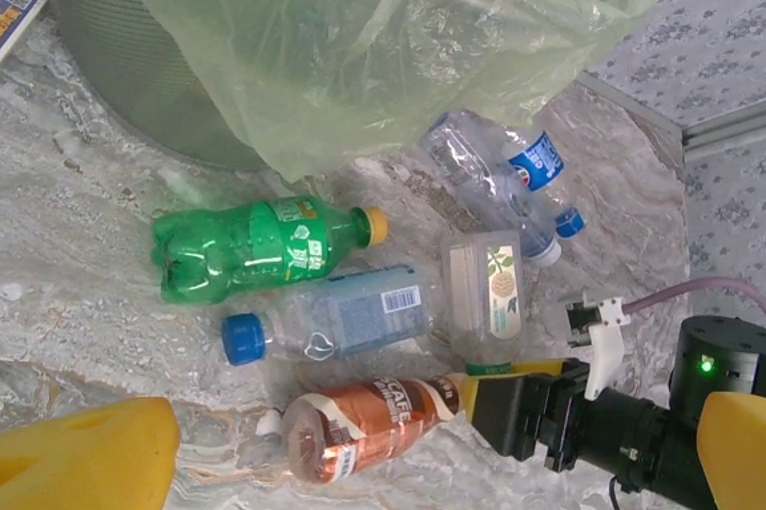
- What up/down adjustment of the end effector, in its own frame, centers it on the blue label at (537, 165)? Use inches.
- 3.5 inches down
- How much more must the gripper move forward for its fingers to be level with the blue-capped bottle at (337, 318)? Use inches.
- ~8.8 inches
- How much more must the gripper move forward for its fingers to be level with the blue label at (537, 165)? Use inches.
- ~16.3 inches
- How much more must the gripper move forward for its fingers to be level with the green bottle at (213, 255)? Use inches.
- ~8.1 inches
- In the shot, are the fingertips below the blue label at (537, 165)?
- yes
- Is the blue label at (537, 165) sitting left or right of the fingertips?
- right
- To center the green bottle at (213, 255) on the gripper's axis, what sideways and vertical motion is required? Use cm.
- 13.3 centimetres left, then 7.8 centimetres down
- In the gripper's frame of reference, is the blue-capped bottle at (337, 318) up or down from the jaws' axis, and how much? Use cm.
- 13.4 centimetres down
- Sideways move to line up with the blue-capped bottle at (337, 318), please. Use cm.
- 6.5 centimetres left
